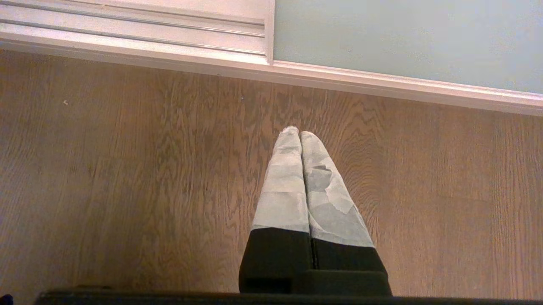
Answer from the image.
The surface at <14, 139> sits 0.62 meters from the camera.
The surface at <499, 59> appears at a camera distance of 0.48 meters.
From the look of it, the surface at <102, 104> is 0.64 meters from the camera.
